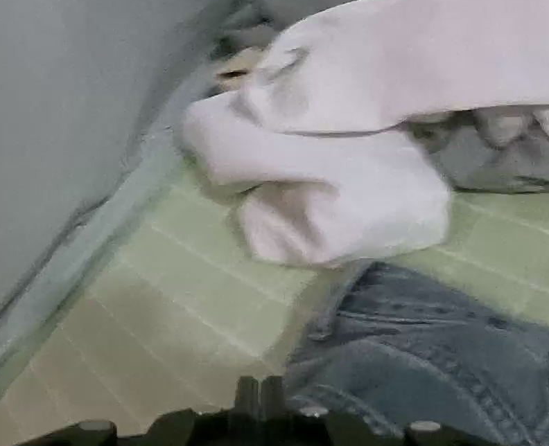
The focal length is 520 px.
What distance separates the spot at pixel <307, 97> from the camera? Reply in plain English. The range from the camera to the spot at pixel <307, 97> is 34.4 cm.
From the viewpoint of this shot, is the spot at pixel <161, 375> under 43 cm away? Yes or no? yes
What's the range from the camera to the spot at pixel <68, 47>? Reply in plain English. Along the camera's viewing axis, the spot at pixel <68, 47> is 35.2 cm out.
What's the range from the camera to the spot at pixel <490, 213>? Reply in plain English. The spot at pixel <490, 213> sits 29.6 cm from the camera.
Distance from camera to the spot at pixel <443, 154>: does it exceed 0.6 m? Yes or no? no
